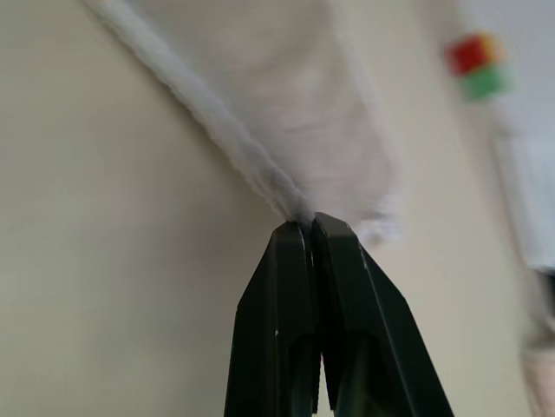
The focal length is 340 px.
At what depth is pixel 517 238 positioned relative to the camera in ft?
1.502

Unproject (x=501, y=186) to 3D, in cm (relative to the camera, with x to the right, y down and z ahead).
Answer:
(31.8, -3.2, 47.5)

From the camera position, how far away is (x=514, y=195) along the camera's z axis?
1.517ft

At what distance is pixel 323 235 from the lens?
79 mm

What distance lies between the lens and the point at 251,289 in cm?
6.8

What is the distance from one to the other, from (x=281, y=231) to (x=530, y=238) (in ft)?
1.622

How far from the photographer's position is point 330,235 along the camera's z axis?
0.249ft

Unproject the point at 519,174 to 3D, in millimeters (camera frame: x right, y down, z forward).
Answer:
(339, -48, 468)

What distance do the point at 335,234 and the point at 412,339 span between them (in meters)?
0.026

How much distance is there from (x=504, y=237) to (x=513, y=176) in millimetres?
88

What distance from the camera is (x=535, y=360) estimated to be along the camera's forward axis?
0.359 meters

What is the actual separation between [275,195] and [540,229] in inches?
20.12

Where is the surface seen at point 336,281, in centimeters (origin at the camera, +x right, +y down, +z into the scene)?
(1.2, 1.4, 6.5)

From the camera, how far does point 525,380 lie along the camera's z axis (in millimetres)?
364

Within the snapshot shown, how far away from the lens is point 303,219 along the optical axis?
9.1 centimetres

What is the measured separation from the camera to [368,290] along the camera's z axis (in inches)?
2.50
